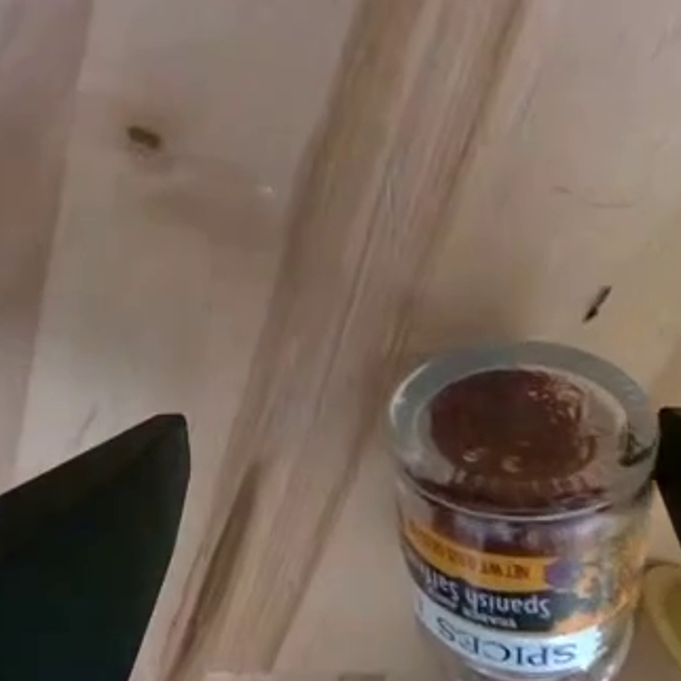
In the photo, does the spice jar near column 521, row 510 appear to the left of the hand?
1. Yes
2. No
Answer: 2. No
